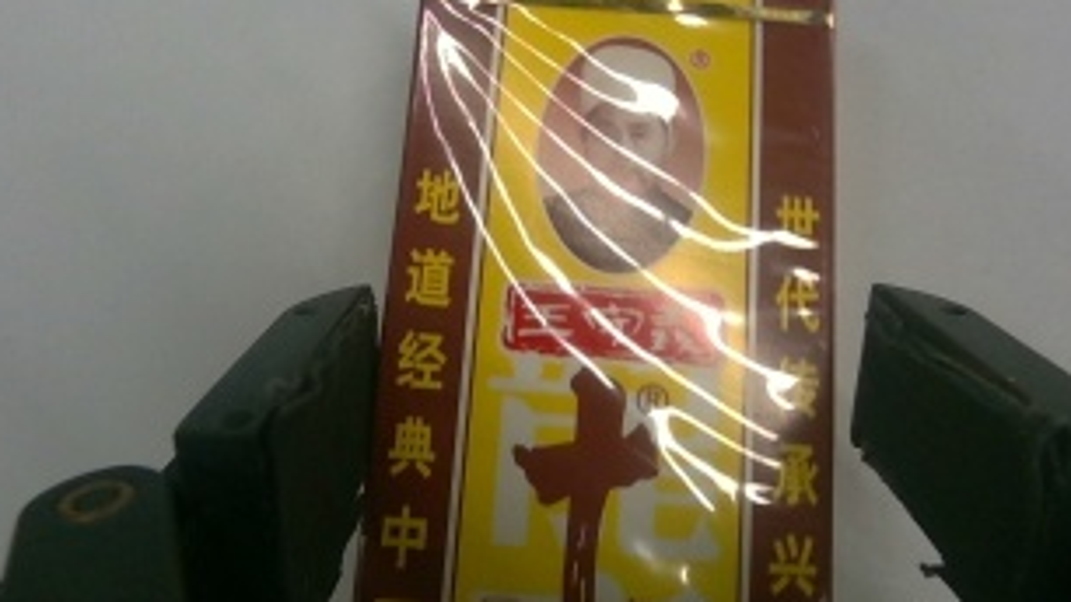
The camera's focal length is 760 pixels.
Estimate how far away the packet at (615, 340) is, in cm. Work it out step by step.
True size ≈ 5.1 cm
Opposite edges: (384, 337), (832, 343)
Size in the image = √((832 - 384)² + (343 - 337)²) = 448 px
Depth = focal length × true size / size in the image = 760 × 5.1 / 448 = 8.7 cm
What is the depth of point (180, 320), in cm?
12.8
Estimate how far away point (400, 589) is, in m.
0.08
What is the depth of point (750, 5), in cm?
10.8
